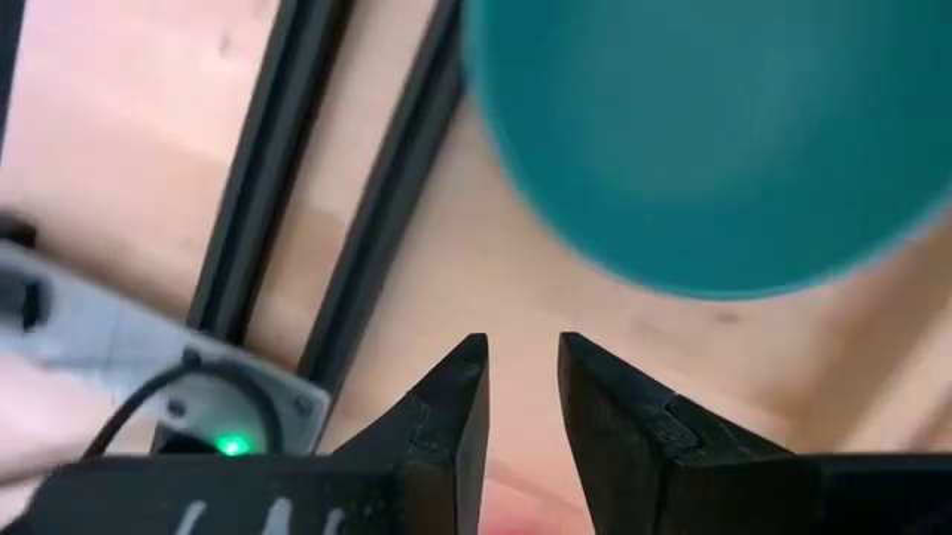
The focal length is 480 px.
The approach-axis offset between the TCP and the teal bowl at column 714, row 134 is 4 in.
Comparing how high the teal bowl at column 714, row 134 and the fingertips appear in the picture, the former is higher.
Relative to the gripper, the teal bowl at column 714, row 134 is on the right.
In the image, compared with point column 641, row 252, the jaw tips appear lower.
